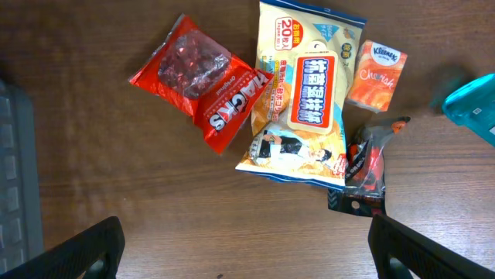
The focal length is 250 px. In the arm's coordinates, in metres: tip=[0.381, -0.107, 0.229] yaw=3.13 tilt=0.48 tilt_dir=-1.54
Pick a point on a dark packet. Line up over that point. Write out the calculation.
Dark packet: at (360, 201)
Going straight down, the gripper lands at: (251, 173)
Offset right in the image ≈ 0.138 m
Offset up in the image ≈ -0.037 m
Image right, in the arm's axes = (cos(yaw), sin(yaw)) = (cos(3.13), sin(3.13)) = (-1.000, 0.012)
Image up, in the arm's axes = (-sin(yaw), cos(yaw)) = (-0.012, -1.000)
Move = offset right × image right + offset up × image up = 0.138 × (-1.000, 0.012) + (-0.037) × (-0.012, -1.000) = (-0.138, 0.039) m
Target = tip + move = (0.381, -0.107) + (-0.138, 0.039) = (0.243, -0.068) m
Distance to move = √((-0.138)² + 0.039²) = 0.143 m
Lined up before moving (within 0.02 m)? 0.143 ≥ 0.02, so no
